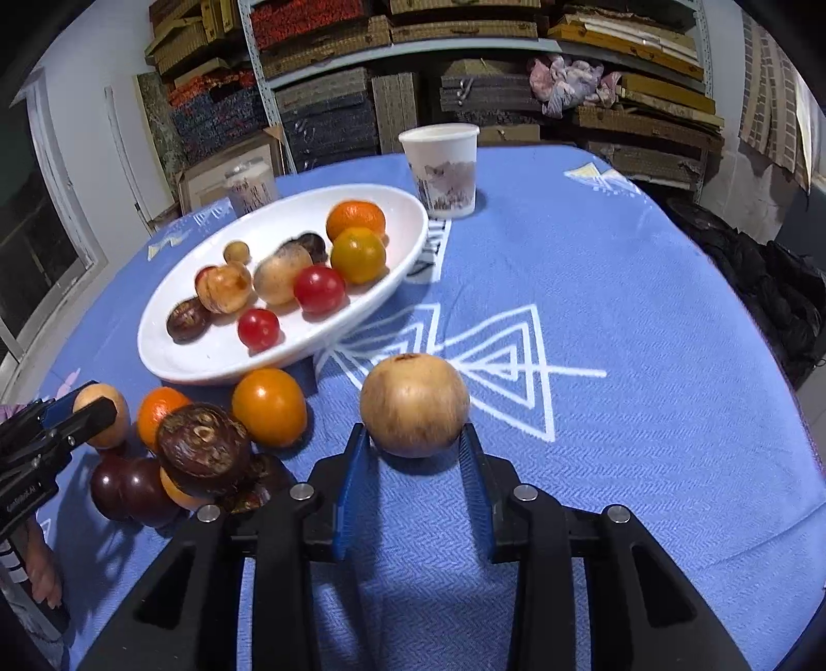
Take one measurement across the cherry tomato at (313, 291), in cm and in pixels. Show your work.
Actual size ≈ 3.1 cm
Edge pixels: (296, 300), (342, 277)
Apparent size = √((342 − 296)² + (300 − 277)²) = 51 px
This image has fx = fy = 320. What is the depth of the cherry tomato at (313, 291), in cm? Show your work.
Distance = focal length × actual size / apparent size = 320 × 3.1 / 51 = 19.5 cm
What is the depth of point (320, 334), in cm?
14.6
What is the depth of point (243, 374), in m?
0.141
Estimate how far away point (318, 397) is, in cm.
16.2
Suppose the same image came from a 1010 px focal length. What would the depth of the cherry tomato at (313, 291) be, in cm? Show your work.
Distance = focal length × actual size / apparent size = 1010 × 3.1 / 51 = 61.4 cm
